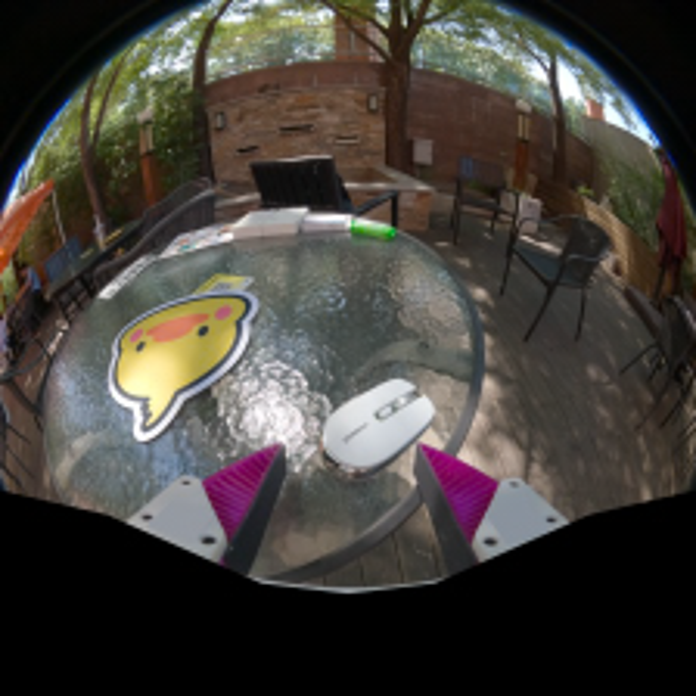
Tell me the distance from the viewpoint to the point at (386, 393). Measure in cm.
22.0 cm
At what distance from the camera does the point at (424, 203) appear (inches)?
88.2 in
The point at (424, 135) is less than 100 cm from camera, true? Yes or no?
No
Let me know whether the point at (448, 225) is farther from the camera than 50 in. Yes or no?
Yes
